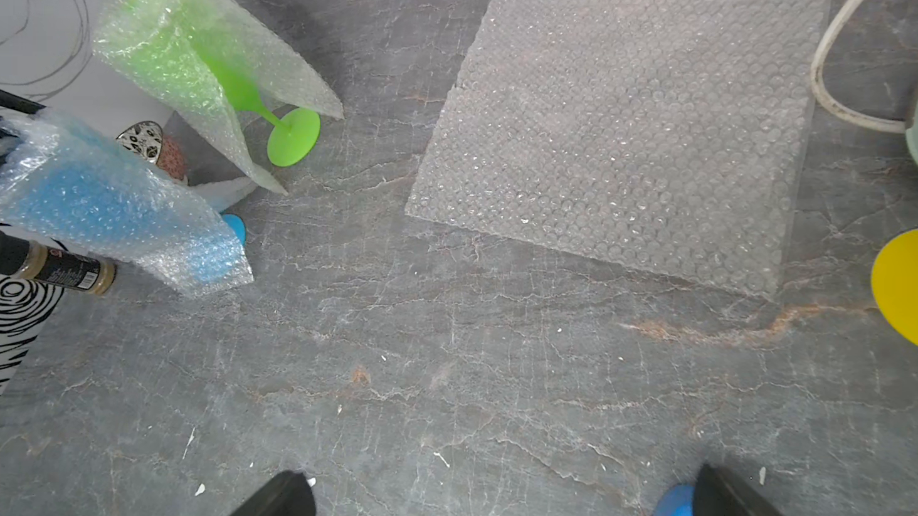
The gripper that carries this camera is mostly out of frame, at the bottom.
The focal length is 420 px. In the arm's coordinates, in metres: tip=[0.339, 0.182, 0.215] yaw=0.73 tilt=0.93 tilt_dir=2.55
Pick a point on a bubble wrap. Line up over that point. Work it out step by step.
Bubble wrap: pixel (77, 190)
Where the gripper would land: (604, 468)
Gap right in the picture ≈ -0.363 m
Gap up in the picture ≈ 0.176 m
Picture right, in the arm's axes = (cos(yaw), sin(yaw)) = (cos(0.73), sin(0.73)) = (0.745, 0.667)
Picture up, in the arm's axes = (-sin(yaw), cos(yaw)) = (-0.667, 0.745)
Move = gap right × picture right + gap up × picture up = -0.363 × (0.745, 0.667) + 0.176 × (-0.667, 0.745) = (-0.388, -0.111) m
New position = tip + move = (0.339, 0.182) + (-0.388, -0.111) = (-0.049, 0.071) m
Length of the move = √((-0.388)² + (-0.111)²) = 0.404 m
Already lined up (within 0.02 m)? 0.404 ≥ 0.02, so no
